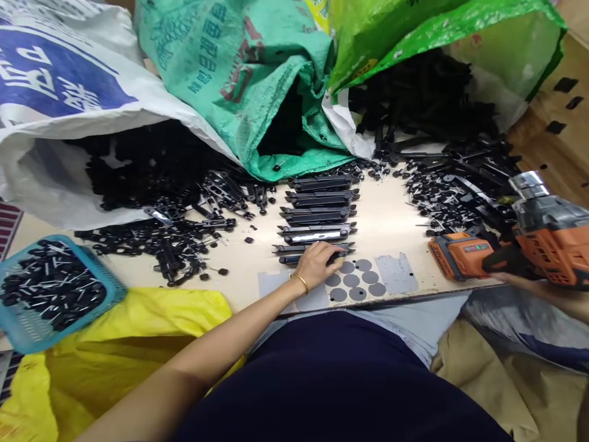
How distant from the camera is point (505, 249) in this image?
23.9cm

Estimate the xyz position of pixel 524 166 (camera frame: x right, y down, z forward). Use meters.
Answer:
(0.504, -0.159, 0.383)

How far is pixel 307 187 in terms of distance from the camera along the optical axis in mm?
458

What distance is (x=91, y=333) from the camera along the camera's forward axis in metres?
0.450

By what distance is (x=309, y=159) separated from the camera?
0.493 m

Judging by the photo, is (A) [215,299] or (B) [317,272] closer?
(B) [317,272]

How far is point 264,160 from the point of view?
1.706 feet

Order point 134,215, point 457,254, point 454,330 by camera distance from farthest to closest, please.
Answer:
point 454,330 > point 134,215 > point 457,254

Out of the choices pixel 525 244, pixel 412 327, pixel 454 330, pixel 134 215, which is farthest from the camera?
pixel 454 330

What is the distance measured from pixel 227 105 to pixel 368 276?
1.918 ft

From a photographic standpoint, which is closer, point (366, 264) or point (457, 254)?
point (457, 254)

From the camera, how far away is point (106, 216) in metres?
0.501

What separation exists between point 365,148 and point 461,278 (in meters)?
0.417

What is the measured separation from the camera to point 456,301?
0.381 m

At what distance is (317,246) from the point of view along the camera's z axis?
36.6 centimetres

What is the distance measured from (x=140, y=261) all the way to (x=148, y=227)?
102 mm

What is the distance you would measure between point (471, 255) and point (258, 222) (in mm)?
424

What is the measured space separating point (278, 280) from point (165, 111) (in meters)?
0.449

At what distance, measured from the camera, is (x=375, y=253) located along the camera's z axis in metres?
0.404

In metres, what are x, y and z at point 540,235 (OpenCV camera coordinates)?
(0.256, 0.019, 0.177)

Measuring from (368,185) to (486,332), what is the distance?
99.3 cm

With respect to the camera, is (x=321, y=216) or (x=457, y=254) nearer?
(x=457, y=254)

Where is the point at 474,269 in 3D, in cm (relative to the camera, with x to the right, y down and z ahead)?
(29.7, 10.4, 29.2)
